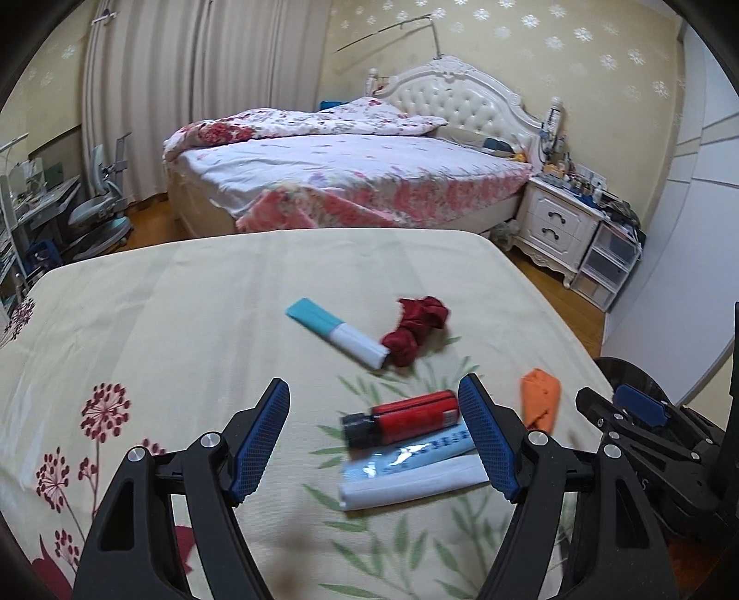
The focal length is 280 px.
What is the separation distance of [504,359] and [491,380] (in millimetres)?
28

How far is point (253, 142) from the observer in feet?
3.043

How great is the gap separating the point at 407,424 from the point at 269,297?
6.54 inches

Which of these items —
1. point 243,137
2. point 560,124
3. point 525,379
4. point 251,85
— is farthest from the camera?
point 251,85

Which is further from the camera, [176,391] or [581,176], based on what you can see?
[581,176]

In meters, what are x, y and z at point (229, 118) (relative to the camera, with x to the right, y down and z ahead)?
(-0.930, -1.235, 1.342)

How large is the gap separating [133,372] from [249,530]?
15.1cm

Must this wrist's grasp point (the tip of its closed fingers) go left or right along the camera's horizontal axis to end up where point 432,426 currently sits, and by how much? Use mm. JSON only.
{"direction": "right", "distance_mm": 34}

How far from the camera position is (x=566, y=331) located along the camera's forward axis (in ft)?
0.820

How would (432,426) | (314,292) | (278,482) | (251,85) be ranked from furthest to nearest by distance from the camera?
(251,85)
(314,292)
(432,426)
(278,482)

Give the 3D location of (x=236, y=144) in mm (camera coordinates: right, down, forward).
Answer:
(-549, -666, 900)

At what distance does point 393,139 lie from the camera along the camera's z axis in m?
1.275

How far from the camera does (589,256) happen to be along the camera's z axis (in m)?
1.379

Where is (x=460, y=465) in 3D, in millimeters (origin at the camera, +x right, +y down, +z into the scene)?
(50, 89, 141)

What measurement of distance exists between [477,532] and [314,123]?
1.524 metres

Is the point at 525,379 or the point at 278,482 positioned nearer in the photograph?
the point at 278,482

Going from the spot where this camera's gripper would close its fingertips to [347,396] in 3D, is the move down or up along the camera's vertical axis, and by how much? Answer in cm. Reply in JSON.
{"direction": "down", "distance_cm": 2.2}

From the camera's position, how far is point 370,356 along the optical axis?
196 mm

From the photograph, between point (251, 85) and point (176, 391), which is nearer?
point (176, 391)

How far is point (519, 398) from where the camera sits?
0.616ft

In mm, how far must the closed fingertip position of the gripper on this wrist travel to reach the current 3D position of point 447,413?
56

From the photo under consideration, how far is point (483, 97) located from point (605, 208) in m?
1.222

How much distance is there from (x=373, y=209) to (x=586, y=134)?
6.191 ft

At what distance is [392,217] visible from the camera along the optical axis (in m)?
0.699

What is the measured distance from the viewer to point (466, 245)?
360mm

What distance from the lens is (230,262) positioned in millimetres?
279

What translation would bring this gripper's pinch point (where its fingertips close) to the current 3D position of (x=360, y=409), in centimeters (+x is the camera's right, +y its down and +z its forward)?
(-0.8, 2.8, 4.3)
